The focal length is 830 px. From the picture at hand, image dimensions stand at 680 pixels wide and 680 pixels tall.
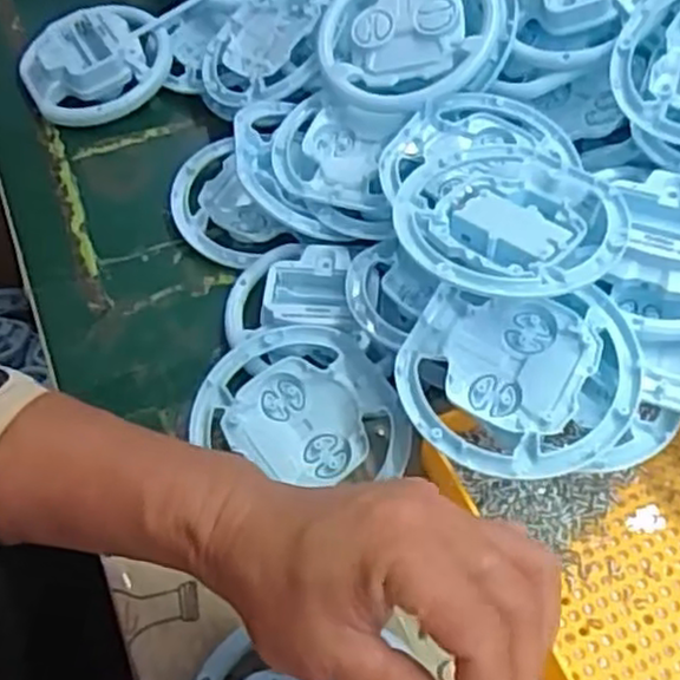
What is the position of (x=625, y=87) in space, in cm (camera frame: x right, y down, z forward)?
(14.9, -13.2, 43.4)

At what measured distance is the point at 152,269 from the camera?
0.483 meters

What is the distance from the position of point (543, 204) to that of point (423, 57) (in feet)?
0.406

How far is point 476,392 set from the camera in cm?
37.0

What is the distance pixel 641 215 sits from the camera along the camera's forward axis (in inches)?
15.98

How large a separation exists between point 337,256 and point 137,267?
0.402 feet

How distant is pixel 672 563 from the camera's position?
1.232ft

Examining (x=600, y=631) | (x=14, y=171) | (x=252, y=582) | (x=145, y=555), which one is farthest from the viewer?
(x=14, y=171)

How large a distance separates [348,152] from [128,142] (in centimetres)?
16.2

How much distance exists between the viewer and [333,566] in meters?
0.253

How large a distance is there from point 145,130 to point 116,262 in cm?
11.6

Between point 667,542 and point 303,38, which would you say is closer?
point 667,542

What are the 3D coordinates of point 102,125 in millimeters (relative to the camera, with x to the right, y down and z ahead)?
(-158, -143, 545)

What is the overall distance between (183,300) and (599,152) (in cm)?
24.3

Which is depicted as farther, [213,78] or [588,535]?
[213,78]

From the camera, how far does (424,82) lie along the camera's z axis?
0.468m

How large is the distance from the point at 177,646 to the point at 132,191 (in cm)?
28.5

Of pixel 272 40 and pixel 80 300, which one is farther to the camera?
pixel 272 40

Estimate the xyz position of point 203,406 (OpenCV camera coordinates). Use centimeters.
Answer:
(-6.8, 3.3, 41.3)

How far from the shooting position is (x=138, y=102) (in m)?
0.553

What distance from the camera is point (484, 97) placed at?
466 millimetres

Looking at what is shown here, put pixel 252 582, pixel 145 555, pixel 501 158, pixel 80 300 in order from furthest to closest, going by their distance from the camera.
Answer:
pixel 80 300 > pixel 501 158 > pixel 145 555 > pixel 252 582

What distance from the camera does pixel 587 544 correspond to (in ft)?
1.238
